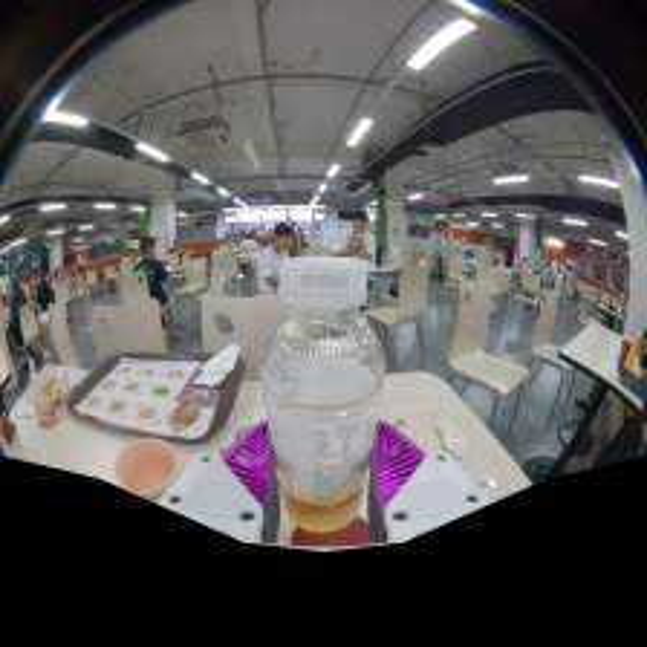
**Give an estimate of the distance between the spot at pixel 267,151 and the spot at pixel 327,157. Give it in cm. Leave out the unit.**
173.6

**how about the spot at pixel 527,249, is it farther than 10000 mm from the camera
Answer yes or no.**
no

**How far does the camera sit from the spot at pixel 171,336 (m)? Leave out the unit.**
2.780

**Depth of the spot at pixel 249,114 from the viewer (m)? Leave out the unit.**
3.331

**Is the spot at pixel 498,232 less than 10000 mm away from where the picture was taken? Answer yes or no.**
yes

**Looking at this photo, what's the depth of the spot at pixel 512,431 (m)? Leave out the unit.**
1.210

